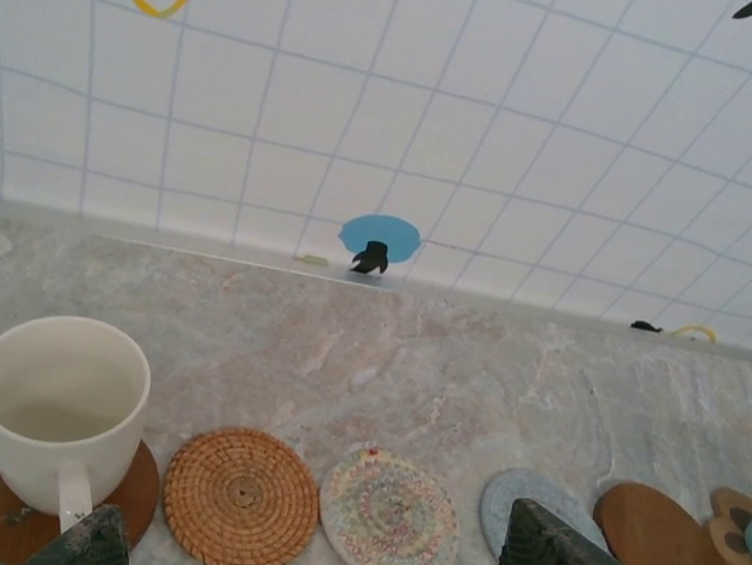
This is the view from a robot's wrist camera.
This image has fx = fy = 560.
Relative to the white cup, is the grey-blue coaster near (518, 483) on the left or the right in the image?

right

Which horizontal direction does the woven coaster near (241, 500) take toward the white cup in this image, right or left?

left

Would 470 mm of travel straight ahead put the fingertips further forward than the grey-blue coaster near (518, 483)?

yes

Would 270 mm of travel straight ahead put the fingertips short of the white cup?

no

